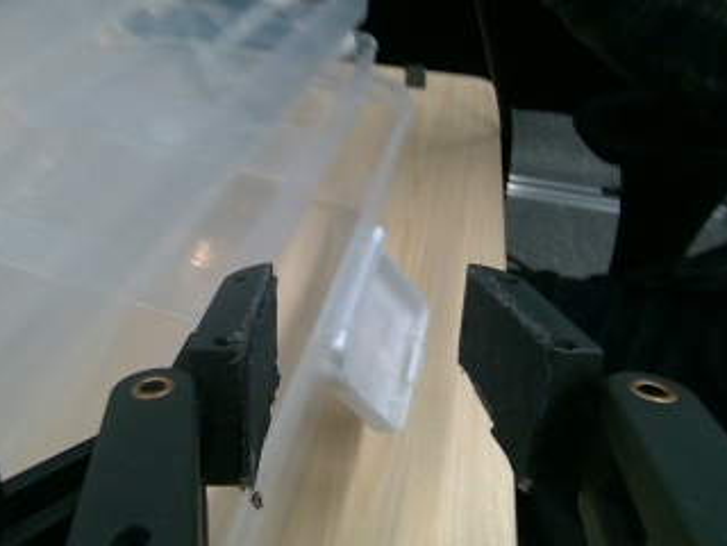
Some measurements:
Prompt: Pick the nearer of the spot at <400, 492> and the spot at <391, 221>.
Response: spot at <400, 492>

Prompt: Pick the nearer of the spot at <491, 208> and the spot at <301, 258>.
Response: spot at <301, 258>

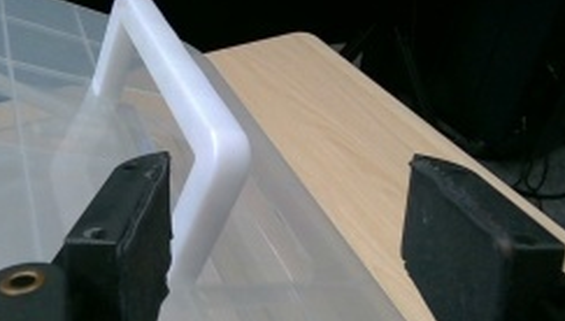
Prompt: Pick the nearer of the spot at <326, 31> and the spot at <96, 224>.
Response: spot at <96, 224>

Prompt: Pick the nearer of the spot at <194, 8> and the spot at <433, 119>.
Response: spot at <194, 8>

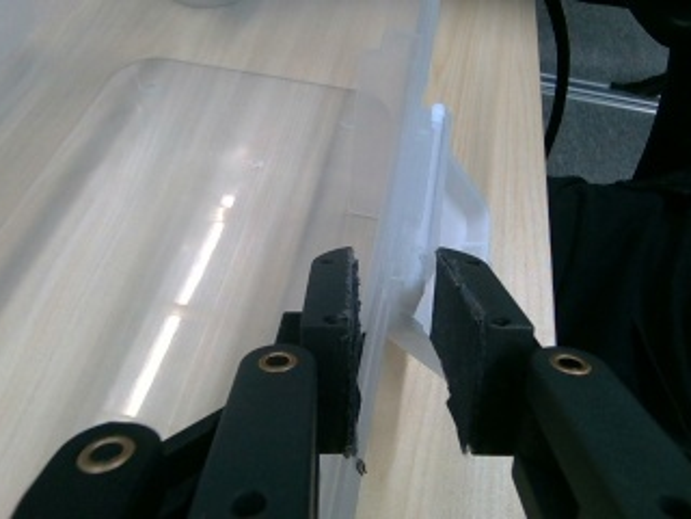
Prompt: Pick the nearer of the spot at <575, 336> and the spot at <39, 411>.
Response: spot at <39, 411>

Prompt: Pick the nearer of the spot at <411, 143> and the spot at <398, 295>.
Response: spot at <398, 295>

